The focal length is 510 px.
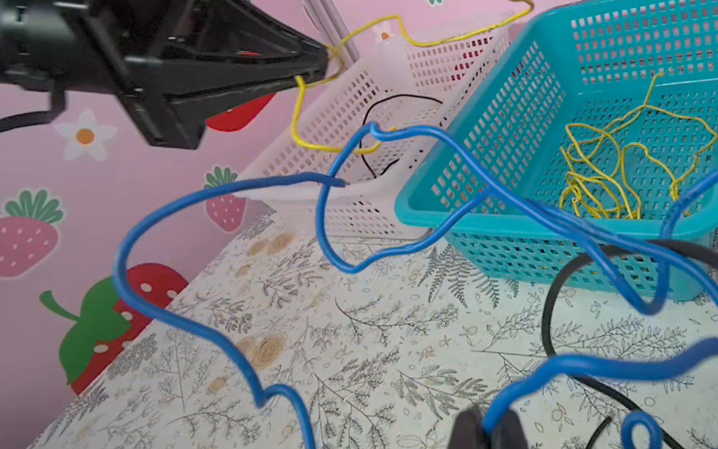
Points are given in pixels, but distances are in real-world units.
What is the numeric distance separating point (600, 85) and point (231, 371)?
500 mm

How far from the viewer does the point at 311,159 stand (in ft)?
2.333

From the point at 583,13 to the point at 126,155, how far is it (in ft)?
2.047

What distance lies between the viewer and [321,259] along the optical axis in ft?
2.111

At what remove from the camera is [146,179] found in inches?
31.46

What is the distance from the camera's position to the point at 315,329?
0.556m

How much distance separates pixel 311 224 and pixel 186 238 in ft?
0.835

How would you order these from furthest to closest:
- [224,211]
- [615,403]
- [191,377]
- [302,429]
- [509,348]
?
[224,211], [191,377], [302,429], [509,348], [615,403]

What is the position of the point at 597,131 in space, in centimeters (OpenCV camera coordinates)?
(26.1, -9.4, 51.2)

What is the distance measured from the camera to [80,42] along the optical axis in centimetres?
26.3

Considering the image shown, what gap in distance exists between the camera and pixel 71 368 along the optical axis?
773 millimetres

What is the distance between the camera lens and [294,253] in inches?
27.16

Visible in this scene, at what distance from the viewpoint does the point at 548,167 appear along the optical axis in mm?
520

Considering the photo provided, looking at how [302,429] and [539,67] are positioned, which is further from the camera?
[539,67]

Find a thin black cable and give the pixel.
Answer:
[412, 95]

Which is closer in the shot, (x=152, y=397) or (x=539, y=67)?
(x=539, y=67)

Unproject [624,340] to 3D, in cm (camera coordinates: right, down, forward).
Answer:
(19.0, 8.0, 34.4)

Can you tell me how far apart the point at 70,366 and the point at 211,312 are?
20.3cm
